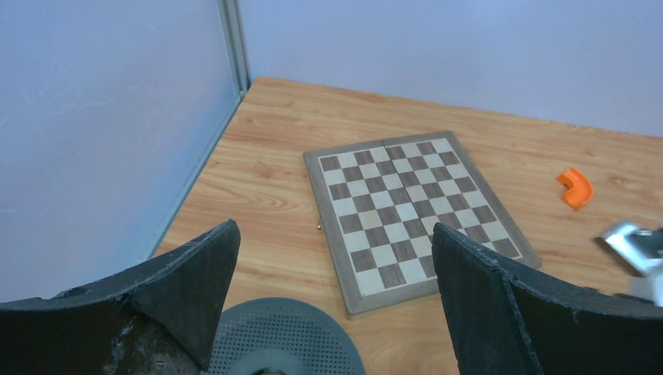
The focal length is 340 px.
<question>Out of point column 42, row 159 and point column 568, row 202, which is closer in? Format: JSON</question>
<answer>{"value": "point column 42, row 159"}</answer>
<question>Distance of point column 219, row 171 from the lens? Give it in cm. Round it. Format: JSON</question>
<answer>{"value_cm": 58}</answer>
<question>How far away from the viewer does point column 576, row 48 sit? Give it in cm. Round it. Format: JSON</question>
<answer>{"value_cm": 60}</answer>
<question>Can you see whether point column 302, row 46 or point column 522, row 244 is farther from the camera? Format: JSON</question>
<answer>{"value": "point column 302, row 46"}</answer>
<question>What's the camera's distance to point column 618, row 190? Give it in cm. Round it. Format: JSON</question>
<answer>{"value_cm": 60}</answer>
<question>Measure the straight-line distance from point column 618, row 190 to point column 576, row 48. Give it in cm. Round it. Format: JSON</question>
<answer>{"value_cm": 26}</answer>
